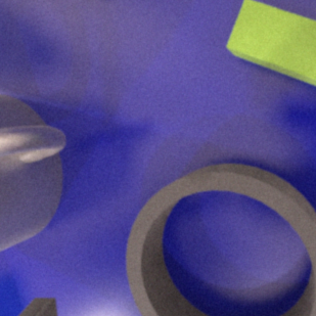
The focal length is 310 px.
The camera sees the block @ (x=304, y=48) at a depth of 11.0 centimeters.
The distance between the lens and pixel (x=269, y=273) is 14.6 centimeters.
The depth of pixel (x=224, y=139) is 14.7 centimeters.
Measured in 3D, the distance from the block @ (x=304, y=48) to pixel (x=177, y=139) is 7.2 centimeters.
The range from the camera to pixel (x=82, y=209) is 18.7 centimeters.
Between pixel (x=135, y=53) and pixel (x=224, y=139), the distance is 6.3 centimeters.
